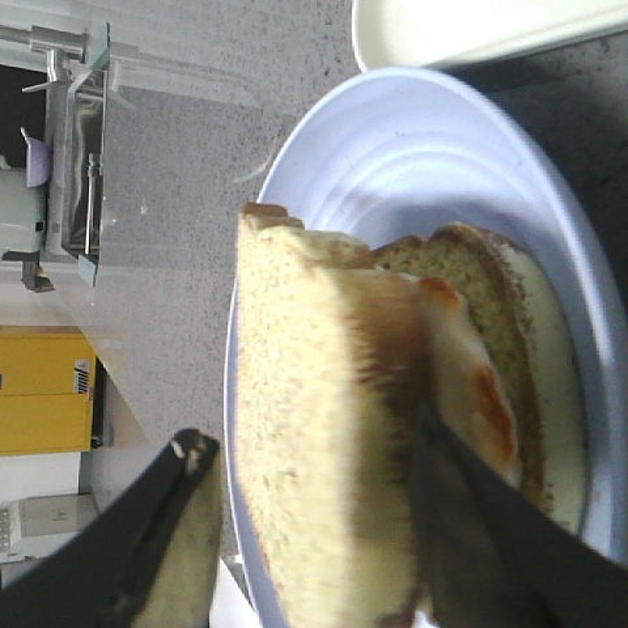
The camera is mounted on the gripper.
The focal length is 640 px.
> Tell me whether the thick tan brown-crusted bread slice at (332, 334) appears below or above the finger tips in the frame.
above
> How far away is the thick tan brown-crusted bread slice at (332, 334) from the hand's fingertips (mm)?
33
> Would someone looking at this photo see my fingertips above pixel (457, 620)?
yes
